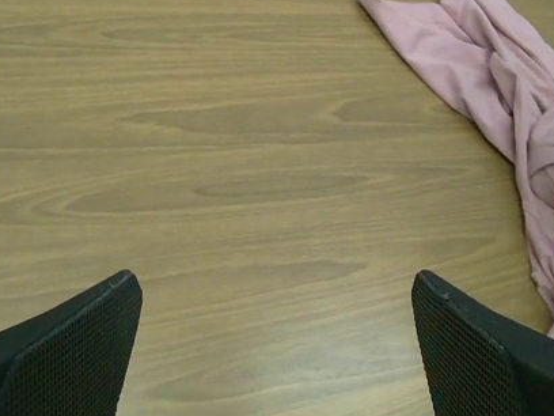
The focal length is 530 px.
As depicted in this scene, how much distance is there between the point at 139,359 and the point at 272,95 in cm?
26.0

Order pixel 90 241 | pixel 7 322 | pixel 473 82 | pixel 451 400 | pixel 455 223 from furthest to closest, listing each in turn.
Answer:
1. pixel 473 82
2. pixel 455 223
3. pixel 90 241
4. pixel 7 322
5. pixel 451 400

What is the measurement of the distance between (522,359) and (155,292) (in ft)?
1.076

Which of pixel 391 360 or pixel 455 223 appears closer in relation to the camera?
pixel 391 360

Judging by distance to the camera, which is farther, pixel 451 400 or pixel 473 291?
pixel 473 291

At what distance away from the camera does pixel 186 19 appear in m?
0.511

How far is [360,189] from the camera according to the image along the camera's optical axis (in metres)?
0.466

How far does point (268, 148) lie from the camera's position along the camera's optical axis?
463 mm

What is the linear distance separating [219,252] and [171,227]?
0.134 ft

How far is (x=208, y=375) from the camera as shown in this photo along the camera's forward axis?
0.365 meters

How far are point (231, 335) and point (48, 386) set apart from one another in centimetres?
29.0

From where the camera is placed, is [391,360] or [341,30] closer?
[391,360]

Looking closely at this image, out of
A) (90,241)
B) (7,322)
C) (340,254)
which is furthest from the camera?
(340,254)

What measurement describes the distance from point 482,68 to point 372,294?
0.300 meters

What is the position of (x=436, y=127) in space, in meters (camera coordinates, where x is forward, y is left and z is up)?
(0.522, -0.158, 0.080)

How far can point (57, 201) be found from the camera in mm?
398

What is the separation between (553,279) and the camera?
17.90 inches

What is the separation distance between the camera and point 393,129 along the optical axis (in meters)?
0.507

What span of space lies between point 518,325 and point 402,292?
0.333m

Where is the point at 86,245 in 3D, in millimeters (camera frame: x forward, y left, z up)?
(388, 138, -27)

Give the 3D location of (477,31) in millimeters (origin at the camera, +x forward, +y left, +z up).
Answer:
(581, -222, 194)

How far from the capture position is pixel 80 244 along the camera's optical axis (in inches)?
15.27

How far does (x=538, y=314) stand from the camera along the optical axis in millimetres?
448
